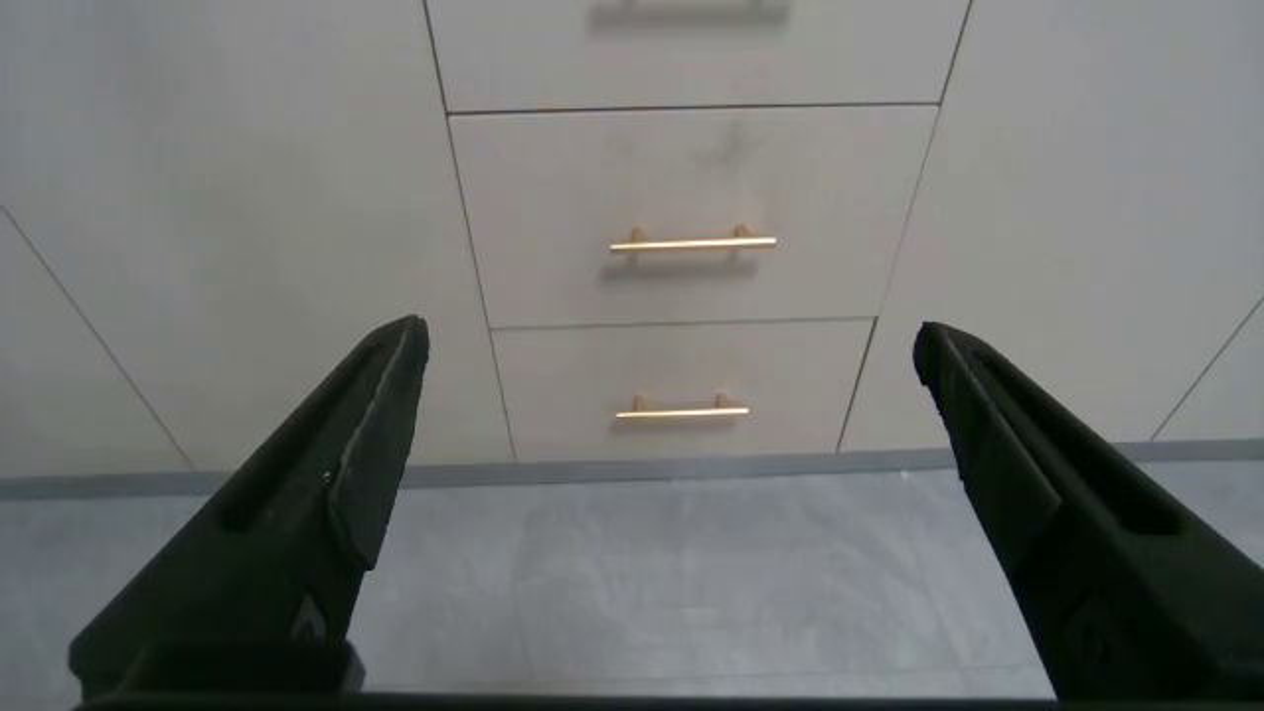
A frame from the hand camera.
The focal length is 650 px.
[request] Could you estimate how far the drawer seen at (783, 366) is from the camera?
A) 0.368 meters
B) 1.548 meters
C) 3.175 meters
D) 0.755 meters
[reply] D)
